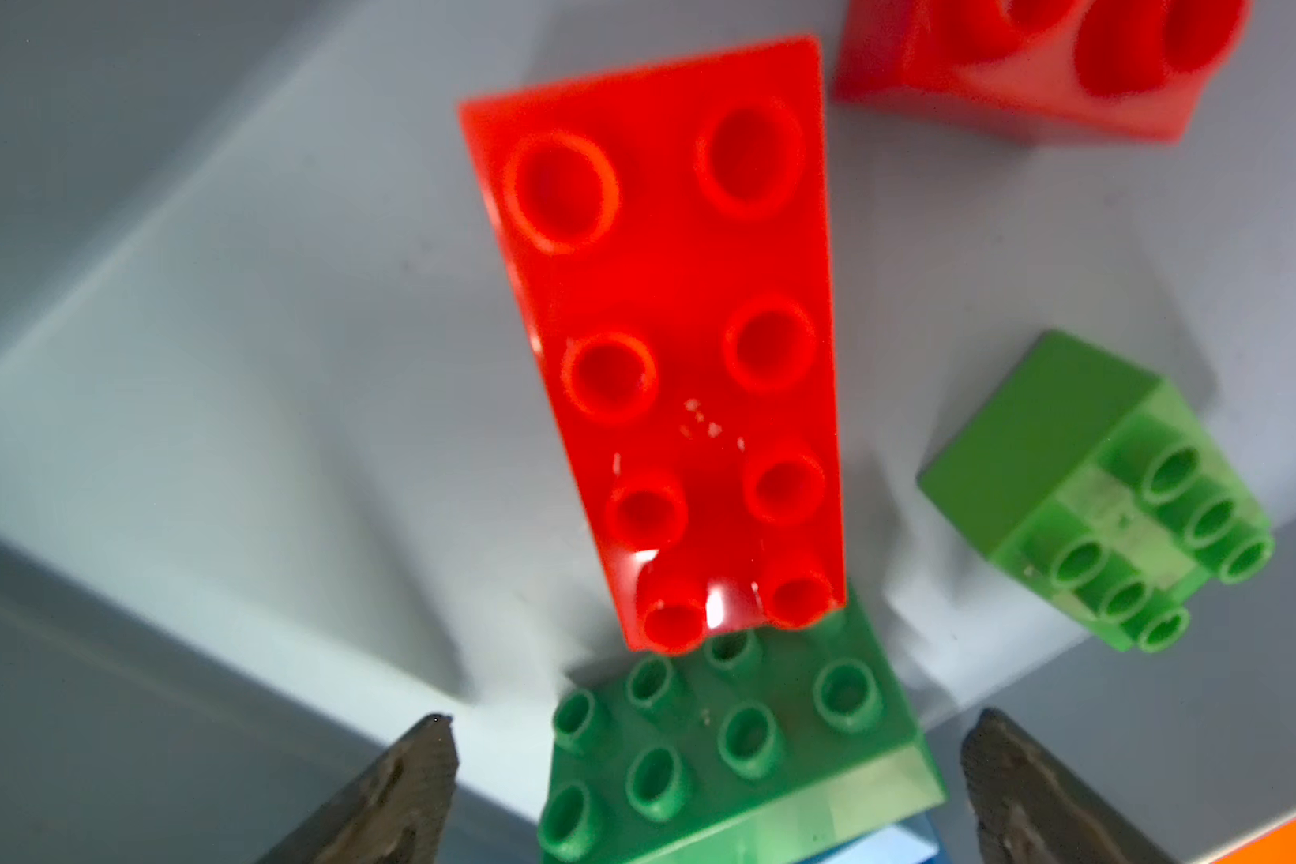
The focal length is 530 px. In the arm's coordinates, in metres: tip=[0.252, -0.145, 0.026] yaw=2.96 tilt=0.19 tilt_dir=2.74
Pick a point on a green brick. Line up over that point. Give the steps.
Green brick: pixel (728, 791)
Going straight down, the gripper lands at: (716, 736)
Gap right in the image ≈ -0.001 m
Gap up in the image ≈ 0.005 m, after correcting for the viewing angle (in raw pixels, the point is below the landing spot)
Image right, in the arm's axes = (cos(yaw), sin(yaw)) = (cos(2.96), sin(2.96)) = (-0.984, 0.181)
Image up, in the arm's axes = (-sin(yaw), cos(yaw)) = (-0.181, -0.984)
Move = gap right * image right + gap up * image up = -0.001 * (-0.984, 0.181) + 0.005 * (-0.181, -0.984) = (0.000, -0.005) m
Goal = tip + move = (0.252, -0.145) + (0.000, -0.005) = (0.252, -0.150) m
Length of the move = sqrt(0.000^2 + (-0.005)^2) = 0.005 m
Lined up to begin with (within 0.02 m)? 0.005 < 0.02, so yes
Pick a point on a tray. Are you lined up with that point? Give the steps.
Tray: pixel (214, 380)
Going straight down, the gripper lands at: (716, 736)
Gap right in the image ≈ -0.063 m
Gap up in the image ≈ 0.064 m
Image right, in the arm's axes = (cos(yaw), sin(yaw)) = (cos(2.96), sin(2.96)) = (-0.984, 0.181)
Image up, in the arm's axes = (-sin(yaw), cos(yaw)) = (-0.181, -0.984)
Move = gap right * image right + gap up * image up = -0.063 * (-0.984, 0.181) + 0.064 * (-0.181, -0.984) = (0.050, -0.074) m
Goal = tip + move = (0.252, -0.145) + (0.050, -0.074) = (0.302, -0.219) m
Length of the move = sqrt(0.050^2 + (-0.074)^2) = 0.089 m
Lined up (within 0.02 m)? 0.089 >= 0.02, so no
